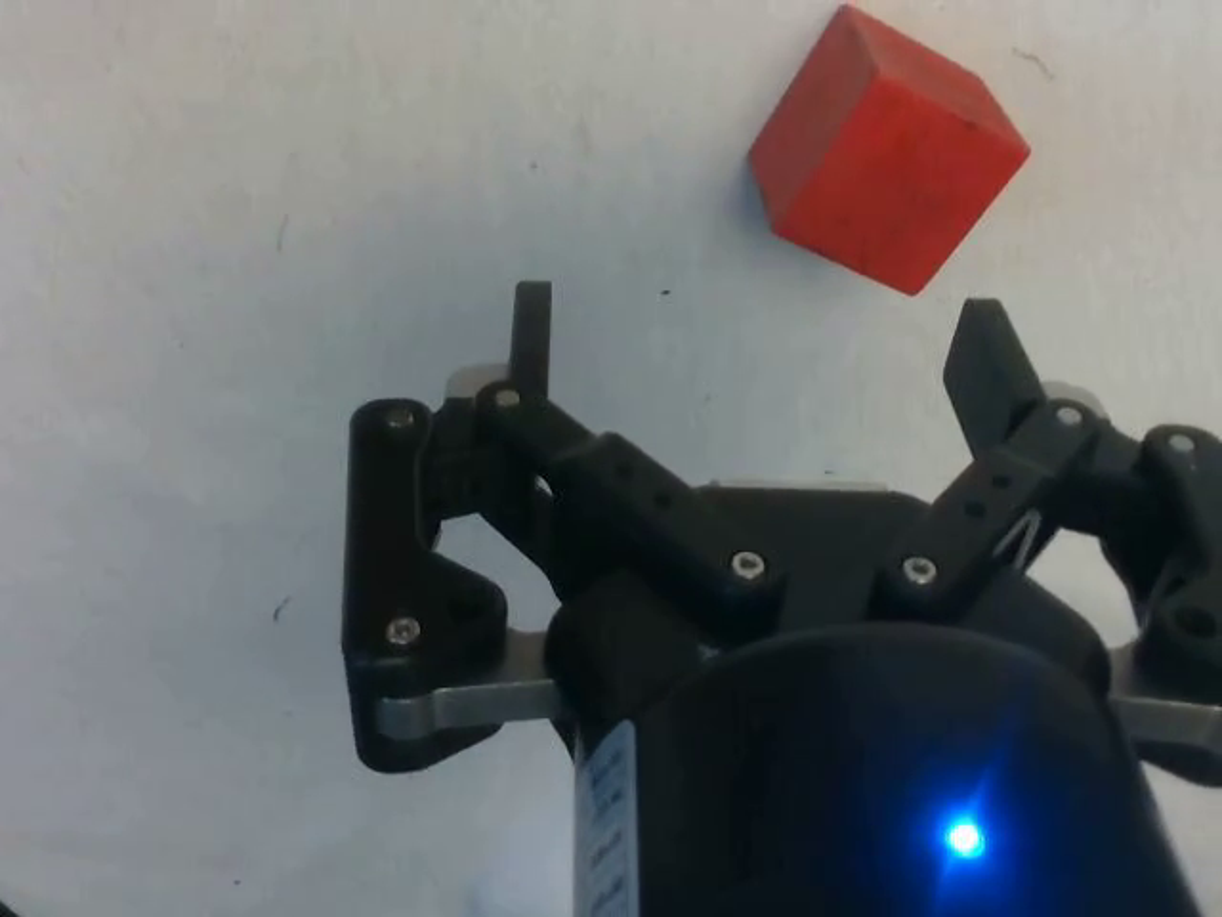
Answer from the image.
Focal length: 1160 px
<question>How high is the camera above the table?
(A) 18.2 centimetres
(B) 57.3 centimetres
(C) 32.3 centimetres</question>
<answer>C</answer>
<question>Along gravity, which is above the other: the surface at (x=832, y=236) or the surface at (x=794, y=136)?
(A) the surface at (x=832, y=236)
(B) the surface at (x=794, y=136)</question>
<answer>A</answer>
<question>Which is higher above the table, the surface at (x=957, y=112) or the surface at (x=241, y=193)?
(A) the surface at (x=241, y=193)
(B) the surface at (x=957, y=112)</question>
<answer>B</answer>
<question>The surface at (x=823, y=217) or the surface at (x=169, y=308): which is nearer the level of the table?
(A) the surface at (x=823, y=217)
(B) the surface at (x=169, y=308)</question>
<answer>B</answer>
